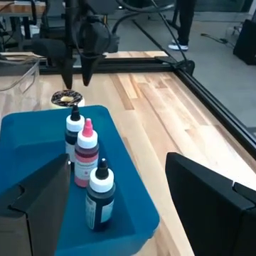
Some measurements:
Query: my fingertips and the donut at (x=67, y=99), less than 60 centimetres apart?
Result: yes
